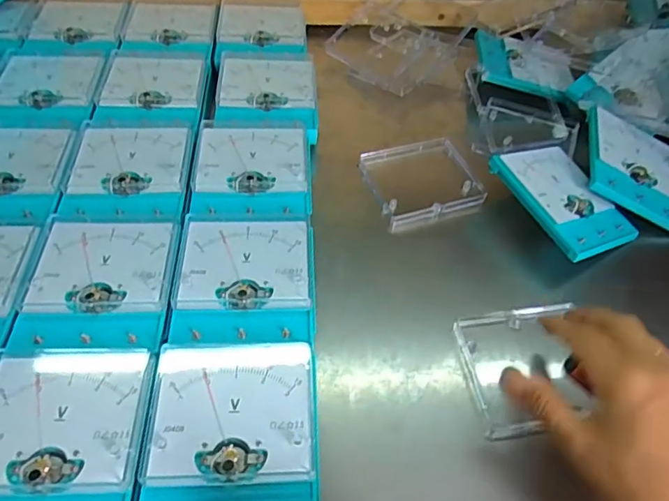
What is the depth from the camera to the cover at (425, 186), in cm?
49.2
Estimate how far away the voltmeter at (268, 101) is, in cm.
52.8
